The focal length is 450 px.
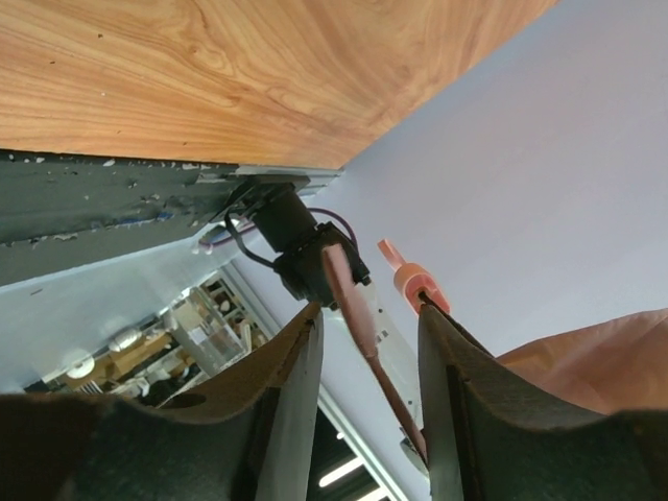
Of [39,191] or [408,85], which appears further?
[408,85]

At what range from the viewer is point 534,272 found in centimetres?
78.3

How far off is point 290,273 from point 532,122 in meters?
0.52

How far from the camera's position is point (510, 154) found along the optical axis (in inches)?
30.01

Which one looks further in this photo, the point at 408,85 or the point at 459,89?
the point at 459,89

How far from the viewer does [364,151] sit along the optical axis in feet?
2.70

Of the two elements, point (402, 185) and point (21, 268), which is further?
point (402, 185)

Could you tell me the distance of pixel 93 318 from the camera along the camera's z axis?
558mm

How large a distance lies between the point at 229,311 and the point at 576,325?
0.67 metres

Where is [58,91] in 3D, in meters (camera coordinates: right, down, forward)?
(-0.100, -0.058, 0.174)

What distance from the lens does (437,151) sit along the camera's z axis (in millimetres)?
791

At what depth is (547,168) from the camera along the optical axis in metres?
0.75

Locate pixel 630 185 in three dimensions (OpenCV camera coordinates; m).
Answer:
(0.507, -0.112, 0.724)

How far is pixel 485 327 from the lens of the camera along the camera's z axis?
819mm

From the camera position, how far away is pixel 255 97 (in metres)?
0.29

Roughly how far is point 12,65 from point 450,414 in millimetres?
165

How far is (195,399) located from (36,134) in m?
0.17
